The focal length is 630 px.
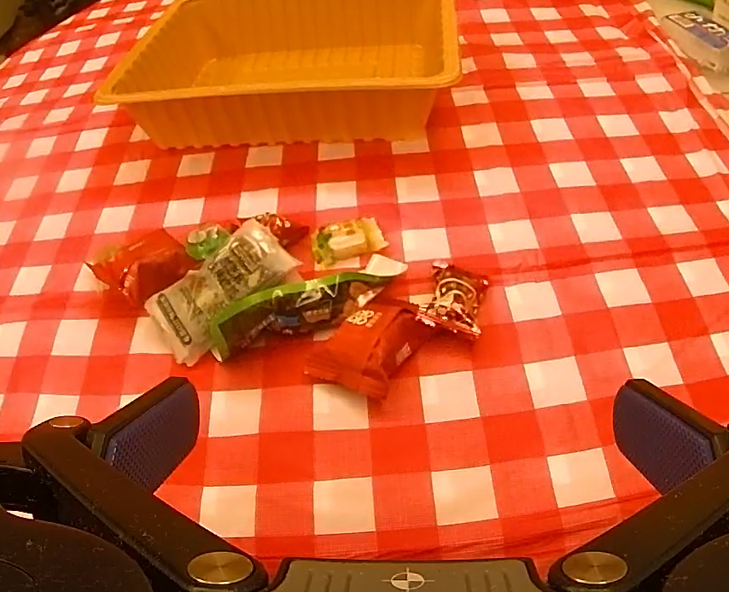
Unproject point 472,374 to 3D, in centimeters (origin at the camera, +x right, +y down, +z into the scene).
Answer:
(5.6, 4.1, 32.8)

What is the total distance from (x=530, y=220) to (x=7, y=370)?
34.9 centimetres

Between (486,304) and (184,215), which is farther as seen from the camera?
(184,215)

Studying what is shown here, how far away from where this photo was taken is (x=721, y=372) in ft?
1.004

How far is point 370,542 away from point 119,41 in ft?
2.070

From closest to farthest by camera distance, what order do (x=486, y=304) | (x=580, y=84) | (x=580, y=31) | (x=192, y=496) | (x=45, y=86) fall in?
(x=192, y=496) → (x=486, y=304) → (x=580, y=84) → (x=580, y=31) → (x=45, y=86)

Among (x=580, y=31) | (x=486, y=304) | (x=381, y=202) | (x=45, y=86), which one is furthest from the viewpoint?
(x=45, y=86)

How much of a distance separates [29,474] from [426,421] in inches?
9.73

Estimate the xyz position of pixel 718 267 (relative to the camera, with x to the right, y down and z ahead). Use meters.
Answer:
(0.220, -0.014, 0.354)

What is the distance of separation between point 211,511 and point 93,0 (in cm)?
331.6

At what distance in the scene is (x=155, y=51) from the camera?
510mm

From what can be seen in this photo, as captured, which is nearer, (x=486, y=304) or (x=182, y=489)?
(x=182, y=489)

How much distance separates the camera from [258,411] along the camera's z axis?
12.80 inches

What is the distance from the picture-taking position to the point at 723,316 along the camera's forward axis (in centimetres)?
33.0

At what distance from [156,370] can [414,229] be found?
7.17 inches

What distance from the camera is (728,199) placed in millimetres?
393

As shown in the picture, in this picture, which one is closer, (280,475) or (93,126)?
(280,475)

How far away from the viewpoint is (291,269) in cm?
35.4

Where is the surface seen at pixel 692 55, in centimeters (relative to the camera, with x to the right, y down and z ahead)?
(31.0, -22.3, 51.4)

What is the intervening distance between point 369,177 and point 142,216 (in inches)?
6.59

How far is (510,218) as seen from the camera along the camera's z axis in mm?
404

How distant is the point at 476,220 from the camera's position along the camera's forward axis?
405 millimetres

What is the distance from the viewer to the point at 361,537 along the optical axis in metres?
0.275
